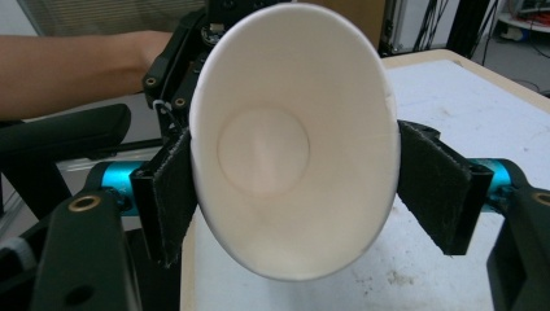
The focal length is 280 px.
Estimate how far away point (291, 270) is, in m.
0.096
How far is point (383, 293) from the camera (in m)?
0.233
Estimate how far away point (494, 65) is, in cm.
200.4
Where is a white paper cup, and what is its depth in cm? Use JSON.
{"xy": [295, 147], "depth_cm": 15.1}
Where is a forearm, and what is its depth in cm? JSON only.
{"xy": [71, 55], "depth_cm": 26.9}
